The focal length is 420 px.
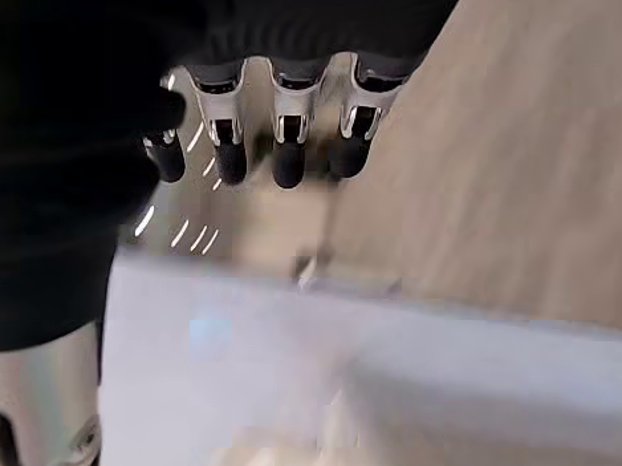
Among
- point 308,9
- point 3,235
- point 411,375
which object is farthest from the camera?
point 411,375

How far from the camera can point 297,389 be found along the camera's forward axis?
0.626 m

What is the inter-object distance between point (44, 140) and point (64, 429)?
4.9 cm

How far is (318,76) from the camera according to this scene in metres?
0.171

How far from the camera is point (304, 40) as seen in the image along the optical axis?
9.8cm

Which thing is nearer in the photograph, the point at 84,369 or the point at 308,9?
the point at 84,369

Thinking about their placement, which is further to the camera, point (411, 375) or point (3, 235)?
point (411, 375)

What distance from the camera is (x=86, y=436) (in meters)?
0.070

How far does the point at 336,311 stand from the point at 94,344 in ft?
2.060

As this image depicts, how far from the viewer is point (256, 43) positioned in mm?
96

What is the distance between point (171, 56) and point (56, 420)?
0.205 ft

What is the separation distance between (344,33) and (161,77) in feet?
0.160

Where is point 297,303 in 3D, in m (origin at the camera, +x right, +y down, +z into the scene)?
(-0.022, 0.116, 0.683)

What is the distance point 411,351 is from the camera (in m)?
0.670

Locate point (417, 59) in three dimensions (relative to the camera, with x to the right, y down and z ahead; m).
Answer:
(0.024, -0.041, 0.108)

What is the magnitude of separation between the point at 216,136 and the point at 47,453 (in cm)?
14.3

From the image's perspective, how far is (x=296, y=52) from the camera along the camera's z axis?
100mm

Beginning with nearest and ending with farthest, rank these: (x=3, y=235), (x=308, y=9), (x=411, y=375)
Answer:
(x=3, y=235), (x=308, y=9), (x=411, y=375)

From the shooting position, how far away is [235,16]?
86mm

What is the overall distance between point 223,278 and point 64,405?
630 mm

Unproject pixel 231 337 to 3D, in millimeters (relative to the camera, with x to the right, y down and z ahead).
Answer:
(-128, 170, 654)

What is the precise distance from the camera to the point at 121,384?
0.593m
